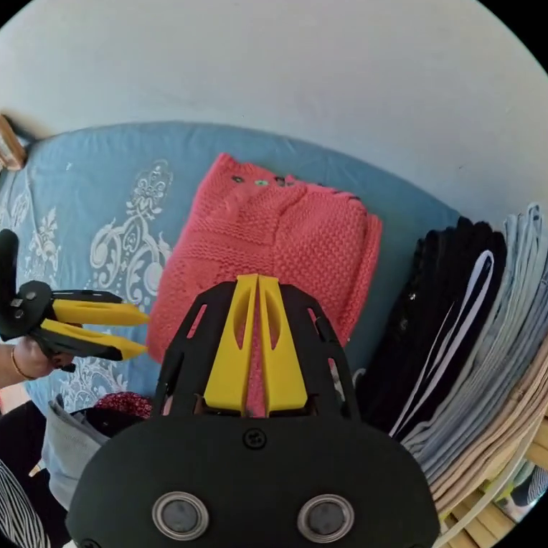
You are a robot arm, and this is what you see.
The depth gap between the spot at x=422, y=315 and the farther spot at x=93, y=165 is 78 mm.
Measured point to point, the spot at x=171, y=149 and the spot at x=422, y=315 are 550 mm apart.
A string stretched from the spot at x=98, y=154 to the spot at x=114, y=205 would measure 190 mm.
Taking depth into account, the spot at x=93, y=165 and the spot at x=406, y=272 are 756 mm apart.
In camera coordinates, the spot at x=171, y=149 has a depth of 337 mm.
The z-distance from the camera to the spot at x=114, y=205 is 339 mm.
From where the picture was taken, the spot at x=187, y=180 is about 337 mm away.
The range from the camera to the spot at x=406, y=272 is 331 mm.
